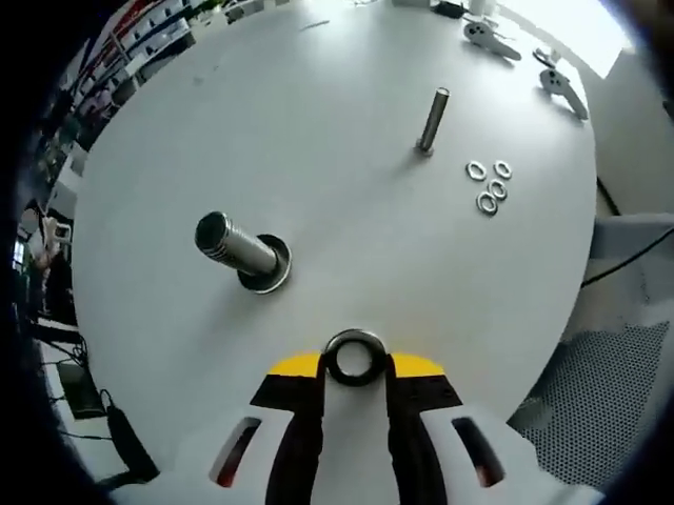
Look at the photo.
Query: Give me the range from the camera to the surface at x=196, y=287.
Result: 13.7 centimetres
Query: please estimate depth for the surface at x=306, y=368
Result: 8.8 centimetres
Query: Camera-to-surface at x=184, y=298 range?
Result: 13.5 centimetres
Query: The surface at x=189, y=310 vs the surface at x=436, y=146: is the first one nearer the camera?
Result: Yes
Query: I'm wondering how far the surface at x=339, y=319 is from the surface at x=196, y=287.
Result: 11.1 centimetres
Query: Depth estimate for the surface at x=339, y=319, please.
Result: 13.0 centimetres
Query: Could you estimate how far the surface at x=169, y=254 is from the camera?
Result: 14.5 centimetres
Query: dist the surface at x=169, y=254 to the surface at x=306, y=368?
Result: 15.8 centimetres
